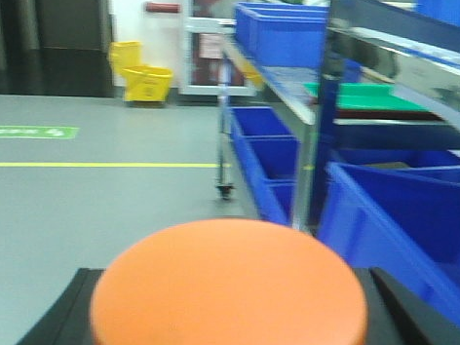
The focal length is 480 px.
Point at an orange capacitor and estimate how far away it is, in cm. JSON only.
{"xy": [229, 292], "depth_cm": 8.4}
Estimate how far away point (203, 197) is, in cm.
262.2
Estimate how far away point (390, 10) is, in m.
0.918
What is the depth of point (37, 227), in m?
2.231
